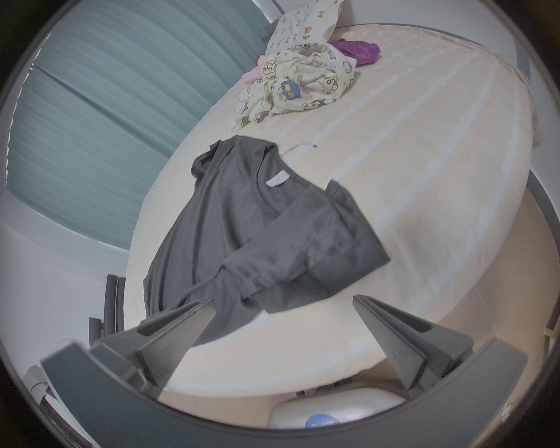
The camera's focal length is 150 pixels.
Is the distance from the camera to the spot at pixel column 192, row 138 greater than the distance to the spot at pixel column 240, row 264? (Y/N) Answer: Y
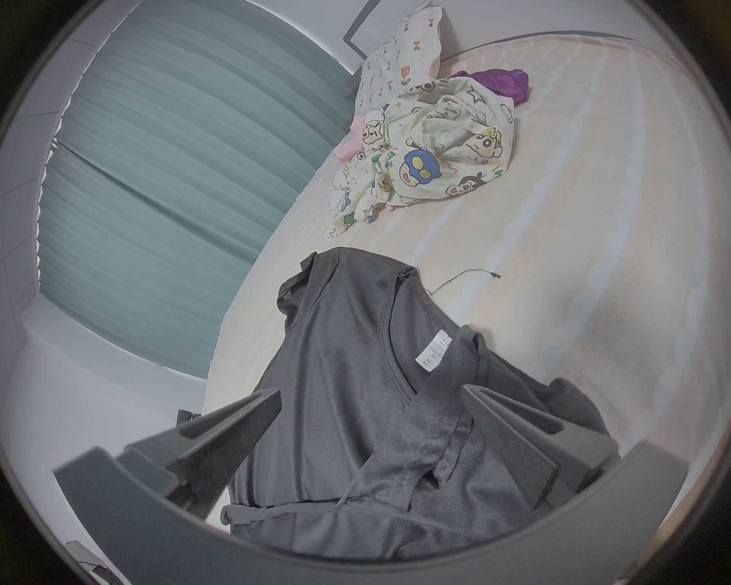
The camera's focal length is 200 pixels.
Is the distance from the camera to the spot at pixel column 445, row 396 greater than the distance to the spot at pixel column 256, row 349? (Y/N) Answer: N
